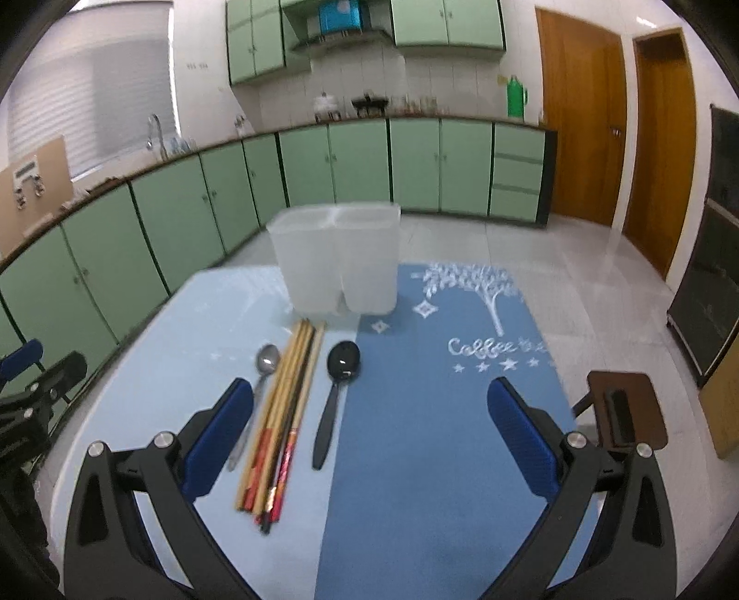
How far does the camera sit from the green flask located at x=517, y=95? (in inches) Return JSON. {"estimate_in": 53.7}
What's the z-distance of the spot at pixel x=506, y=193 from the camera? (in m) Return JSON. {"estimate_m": 1.780}
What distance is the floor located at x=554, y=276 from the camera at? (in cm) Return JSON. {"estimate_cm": 133.6}
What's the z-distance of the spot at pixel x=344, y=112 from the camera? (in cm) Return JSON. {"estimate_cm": 221.8}
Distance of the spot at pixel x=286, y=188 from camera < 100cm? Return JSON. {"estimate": false}
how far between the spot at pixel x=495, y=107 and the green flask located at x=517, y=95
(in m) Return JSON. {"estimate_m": 0.517}
